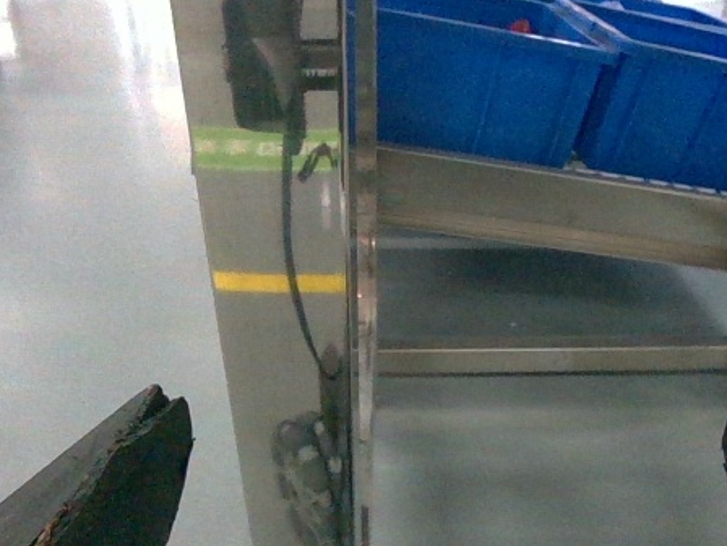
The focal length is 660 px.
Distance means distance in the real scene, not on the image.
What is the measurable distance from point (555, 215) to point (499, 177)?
0.096 m

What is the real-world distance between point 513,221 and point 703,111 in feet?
0.937

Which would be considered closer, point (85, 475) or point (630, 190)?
point (85, 475)

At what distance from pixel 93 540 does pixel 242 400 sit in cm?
13.2

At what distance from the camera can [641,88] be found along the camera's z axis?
80.4 cm

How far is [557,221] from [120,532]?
0.812 metres

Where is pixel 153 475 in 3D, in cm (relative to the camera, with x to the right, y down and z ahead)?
(-2.9, 2.8, 9.1)

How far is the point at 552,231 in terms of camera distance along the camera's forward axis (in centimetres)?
84.6

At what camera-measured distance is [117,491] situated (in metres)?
0.082

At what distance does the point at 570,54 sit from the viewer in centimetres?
76.9

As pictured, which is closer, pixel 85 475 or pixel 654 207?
pixel 85 475

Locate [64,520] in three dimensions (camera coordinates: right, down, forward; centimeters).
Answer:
(-3.2, 2.7, 7.2)

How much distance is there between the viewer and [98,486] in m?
0.078

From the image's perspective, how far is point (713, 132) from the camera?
841 mm

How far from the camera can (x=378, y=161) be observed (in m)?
0.791

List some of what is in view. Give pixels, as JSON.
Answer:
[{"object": "steel post", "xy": [278, 270]}]

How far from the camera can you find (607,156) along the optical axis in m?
0.857
